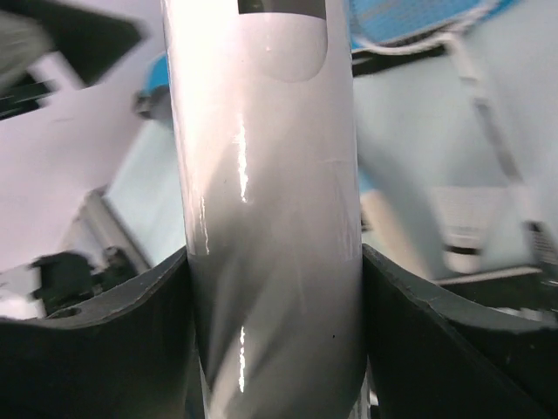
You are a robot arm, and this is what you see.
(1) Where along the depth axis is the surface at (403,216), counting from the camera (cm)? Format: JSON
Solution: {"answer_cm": 35.1}
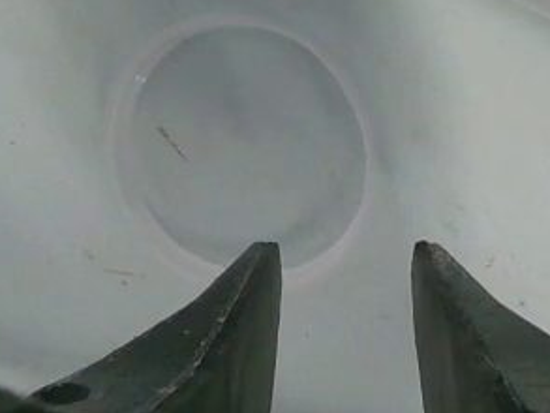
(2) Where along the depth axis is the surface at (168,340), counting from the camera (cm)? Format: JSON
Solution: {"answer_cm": 9.7}
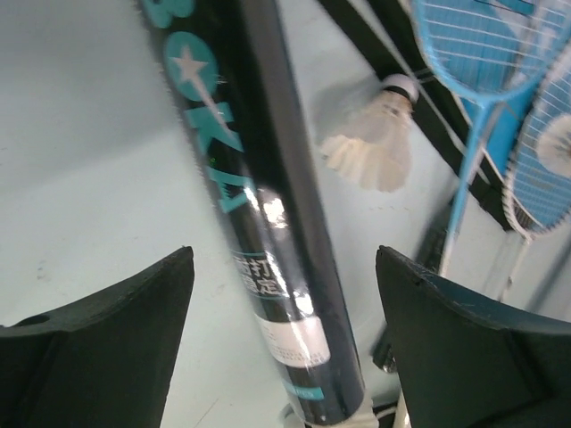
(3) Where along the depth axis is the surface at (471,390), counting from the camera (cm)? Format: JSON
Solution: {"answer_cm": 7.4}
